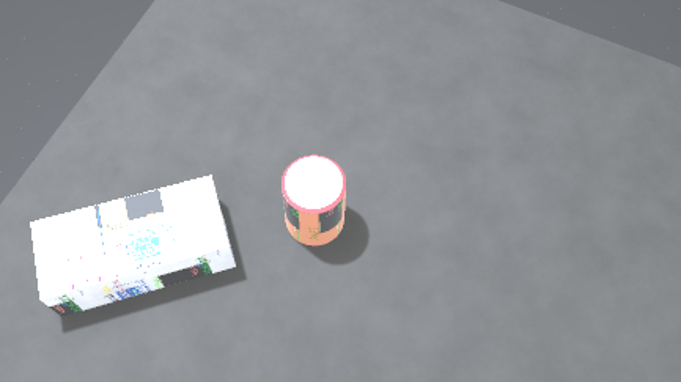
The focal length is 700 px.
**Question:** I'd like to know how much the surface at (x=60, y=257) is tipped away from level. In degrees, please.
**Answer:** 0

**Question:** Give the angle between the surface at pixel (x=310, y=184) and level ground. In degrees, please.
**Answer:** 0

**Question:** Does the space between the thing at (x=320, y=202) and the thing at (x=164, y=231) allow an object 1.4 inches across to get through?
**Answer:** Yes.

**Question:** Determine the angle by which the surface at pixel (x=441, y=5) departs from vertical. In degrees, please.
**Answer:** 90

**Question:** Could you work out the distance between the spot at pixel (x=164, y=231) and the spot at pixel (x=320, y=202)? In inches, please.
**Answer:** 7.2

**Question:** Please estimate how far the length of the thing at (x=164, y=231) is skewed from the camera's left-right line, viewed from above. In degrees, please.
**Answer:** 17

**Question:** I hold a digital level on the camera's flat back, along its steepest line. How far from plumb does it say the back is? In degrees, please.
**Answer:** 65

